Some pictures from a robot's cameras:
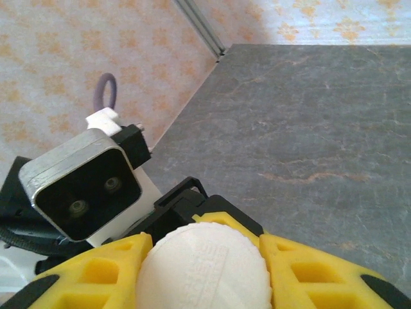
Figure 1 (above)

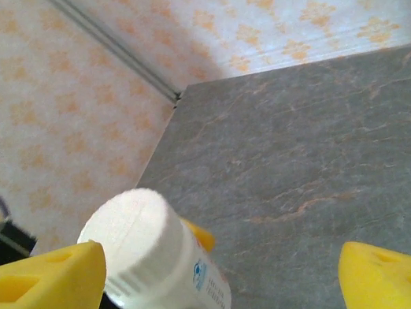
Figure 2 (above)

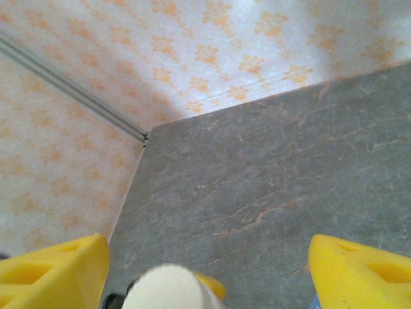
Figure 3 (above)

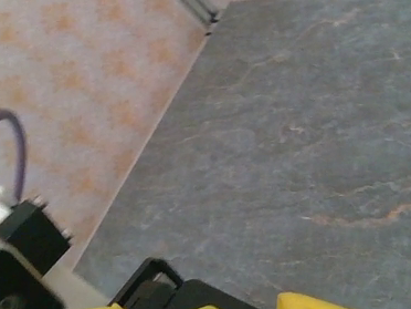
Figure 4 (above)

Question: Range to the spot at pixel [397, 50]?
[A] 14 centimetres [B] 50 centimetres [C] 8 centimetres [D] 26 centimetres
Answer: [B] 50 centimetres

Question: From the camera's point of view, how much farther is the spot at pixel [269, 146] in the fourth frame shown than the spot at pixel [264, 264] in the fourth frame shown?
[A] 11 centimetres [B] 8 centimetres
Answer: [B] 8 centimetres

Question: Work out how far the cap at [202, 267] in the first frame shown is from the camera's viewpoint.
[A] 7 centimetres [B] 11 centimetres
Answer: [A] 7 centimetres

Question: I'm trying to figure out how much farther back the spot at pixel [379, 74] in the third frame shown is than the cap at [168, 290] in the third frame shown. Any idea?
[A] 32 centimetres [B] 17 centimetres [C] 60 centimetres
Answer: [A] 32 centimetres

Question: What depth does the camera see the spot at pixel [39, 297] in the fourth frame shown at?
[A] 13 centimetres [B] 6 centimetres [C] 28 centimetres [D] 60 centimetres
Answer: [A] 13 centimetres

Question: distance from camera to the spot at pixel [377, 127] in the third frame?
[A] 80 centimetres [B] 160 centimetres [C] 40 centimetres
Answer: [C] 40 centimetres

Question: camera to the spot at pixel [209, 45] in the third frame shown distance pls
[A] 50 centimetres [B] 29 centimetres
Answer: [A] 50 centimetres

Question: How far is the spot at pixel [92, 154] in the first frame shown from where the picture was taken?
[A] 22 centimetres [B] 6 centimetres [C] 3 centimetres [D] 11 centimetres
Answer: [D] 11 centimetres

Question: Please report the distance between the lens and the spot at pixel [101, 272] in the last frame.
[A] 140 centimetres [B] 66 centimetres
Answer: [B] 66 centimetres

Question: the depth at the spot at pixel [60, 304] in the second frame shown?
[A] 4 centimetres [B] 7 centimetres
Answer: [B] 7 centimetres

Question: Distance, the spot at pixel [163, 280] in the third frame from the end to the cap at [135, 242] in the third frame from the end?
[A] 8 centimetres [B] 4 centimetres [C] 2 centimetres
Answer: [C] 2 centimetres

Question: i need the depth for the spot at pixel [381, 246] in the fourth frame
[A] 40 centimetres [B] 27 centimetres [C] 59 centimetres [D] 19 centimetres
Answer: [A] 40 centimetres

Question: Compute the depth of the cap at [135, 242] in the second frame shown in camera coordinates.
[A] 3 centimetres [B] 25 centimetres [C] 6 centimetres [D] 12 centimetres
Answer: [D] 12 centimetres

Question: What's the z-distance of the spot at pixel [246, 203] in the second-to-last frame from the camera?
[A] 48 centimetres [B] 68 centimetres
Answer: [A] 48 centimetres

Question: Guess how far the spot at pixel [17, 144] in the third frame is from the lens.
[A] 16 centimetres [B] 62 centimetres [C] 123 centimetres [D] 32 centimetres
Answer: [B] 62 centimetres

